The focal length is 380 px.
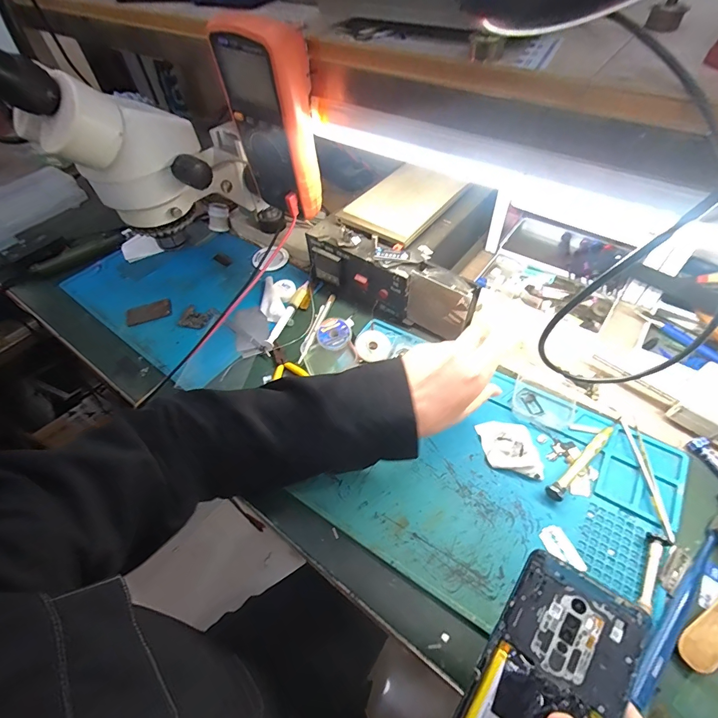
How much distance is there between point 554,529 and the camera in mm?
353

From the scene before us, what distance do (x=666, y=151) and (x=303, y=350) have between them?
386 millimetres

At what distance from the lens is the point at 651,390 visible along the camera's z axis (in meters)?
0.413

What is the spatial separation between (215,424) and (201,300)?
1.031 ft

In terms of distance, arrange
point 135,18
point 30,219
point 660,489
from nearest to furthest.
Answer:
point 660,489 → point 135,18 → point 30,219

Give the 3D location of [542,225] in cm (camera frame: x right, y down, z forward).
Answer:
(31.0, -22.6, 64.4)

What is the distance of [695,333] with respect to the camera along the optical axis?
0.484 meters

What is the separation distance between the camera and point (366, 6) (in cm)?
30.4

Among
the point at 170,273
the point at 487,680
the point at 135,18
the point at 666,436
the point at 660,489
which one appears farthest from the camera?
the point at 170,273

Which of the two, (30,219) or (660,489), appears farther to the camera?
(30,219)

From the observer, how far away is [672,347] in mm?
480

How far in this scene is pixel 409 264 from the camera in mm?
462

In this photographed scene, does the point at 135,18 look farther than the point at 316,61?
Yes

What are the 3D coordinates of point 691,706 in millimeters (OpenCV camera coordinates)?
(243, 253, 278)

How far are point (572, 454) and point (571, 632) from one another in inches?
7.50

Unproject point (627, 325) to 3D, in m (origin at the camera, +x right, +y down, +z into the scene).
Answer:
(0.347, -0.043, 0.493)

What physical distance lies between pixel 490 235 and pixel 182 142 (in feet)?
1.400

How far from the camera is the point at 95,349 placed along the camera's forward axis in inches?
20.04

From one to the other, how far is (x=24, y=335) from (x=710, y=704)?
1.196 meters

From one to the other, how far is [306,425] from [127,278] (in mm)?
474

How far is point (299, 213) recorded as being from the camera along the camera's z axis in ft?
1.465

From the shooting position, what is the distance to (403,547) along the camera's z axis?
35.0 centimetres

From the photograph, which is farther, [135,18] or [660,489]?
[135,18]
